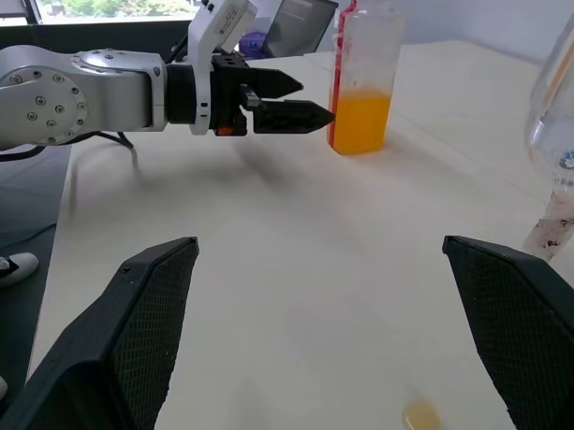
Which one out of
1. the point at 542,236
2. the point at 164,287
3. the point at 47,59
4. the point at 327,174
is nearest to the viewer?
the point at 164,287

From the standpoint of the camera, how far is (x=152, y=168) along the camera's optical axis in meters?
0.35

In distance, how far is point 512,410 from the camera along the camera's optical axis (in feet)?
0.24

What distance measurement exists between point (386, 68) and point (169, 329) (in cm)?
32.6

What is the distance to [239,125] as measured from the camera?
331 millimetres

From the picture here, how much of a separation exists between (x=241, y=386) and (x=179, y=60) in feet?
0.87

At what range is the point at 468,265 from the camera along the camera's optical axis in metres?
0.09

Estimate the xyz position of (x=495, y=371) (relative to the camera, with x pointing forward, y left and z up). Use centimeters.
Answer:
(7.9, -4.6, -3.4)

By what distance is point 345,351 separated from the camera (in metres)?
0.20

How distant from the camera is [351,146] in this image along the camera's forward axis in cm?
37.6

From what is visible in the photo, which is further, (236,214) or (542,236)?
(236,214)

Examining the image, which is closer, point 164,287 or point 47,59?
point 164,287

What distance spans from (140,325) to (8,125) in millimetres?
261

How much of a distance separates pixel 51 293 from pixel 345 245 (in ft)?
0.66

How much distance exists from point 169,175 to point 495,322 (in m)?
0.31

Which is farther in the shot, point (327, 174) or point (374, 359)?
point (327, 174)

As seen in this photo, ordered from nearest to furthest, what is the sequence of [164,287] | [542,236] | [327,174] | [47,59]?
[164,287]
[542,236]
[47,59]
[327,174]

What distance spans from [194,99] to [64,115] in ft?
0.32

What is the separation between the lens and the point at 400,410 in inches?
6.83

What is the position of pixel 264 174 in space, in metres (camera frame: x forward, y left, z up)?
(0.344, 0.020, 0.038)

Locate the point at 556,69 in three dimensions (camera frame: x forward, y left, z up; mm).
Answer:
(150, -111, 60)

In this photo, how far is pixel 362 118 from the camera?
0.36m

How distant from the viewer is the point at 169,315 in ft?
0.27
